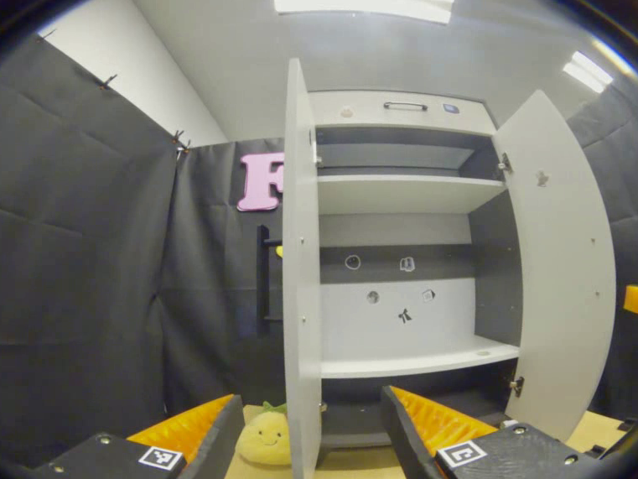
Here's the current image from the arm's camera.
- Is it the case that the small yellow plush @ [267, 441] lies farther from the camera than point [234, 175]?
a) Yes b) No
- b) No
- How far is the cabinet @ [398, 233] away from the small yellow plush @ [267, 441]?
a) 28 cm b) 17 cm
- a) 28 cm
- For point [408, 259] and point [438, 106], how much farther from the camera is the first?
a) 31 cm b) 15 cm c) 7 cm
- c) 7 cm
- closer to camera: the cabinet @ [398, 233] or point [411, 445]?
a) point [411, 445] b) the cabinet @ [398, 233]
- a) point [411, 445]
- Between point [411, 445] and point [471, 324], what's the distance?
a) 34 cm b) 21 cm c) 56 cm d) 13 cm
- b) 21 cm
